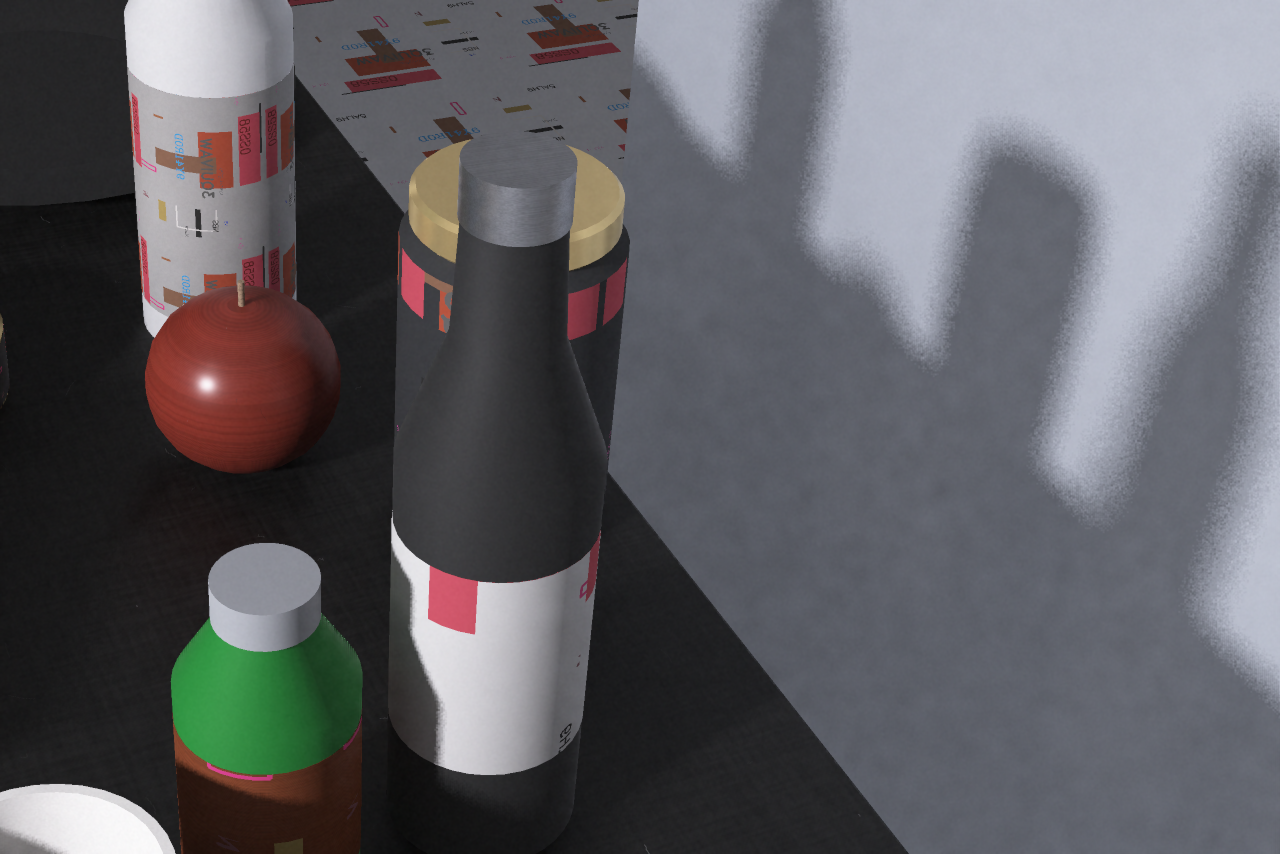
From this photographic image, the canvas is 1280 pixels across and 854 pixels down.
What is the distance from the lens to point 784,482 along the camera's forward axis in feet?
4.370

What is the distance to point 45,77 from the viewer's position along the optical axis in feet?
3.324

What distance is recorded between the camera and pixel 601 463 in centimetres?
57.4

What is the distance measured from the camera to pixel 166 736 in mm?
669

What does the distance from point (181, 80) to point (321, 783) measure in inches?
12.23

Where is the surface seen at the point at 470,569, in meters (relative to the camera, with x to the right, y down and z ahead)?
(-0.047, 0.039, 0.567)

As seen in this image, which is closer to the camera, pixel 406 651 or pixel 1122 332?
pixel 406 651

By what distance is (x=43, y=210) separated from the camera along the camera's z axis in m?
0.922

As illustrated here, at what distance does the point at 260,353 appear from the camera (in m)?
0.743

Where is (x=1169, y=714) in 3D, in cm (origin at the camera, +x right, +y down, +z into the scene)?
(26.3, 14.3, 102.7)

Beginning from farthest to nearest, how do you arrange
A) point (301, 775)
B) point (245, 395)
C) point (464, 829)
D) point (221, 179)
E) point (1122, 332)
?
point (1122, 332) → point (221, 179) → point (245, 395) → point (464, 829) → point (301, 775)

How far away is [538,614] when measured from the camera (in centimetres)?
58.0

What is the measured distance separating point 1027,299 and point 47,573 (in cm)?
53.8

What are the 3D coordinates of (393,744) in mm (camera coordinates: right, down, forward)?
(-75, 97, 630)

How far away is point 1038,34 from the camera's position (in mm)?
1005

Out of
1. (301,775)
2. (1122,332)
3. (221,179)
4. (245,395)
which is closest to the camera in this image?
(301,775)

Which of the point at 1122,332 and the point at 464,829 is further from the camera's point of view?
the point at 1122,332

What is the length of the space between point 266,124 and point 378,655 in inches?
8.59

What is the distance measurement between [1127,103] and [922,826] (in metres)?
0.505

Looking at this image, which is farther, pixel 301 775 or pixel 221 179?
pixel 221 179

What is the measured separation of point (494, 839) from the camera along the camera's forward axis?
24.81 inches

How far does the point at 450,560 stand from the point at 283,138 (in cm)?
29.4

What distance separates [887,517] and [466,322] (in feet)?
2.354
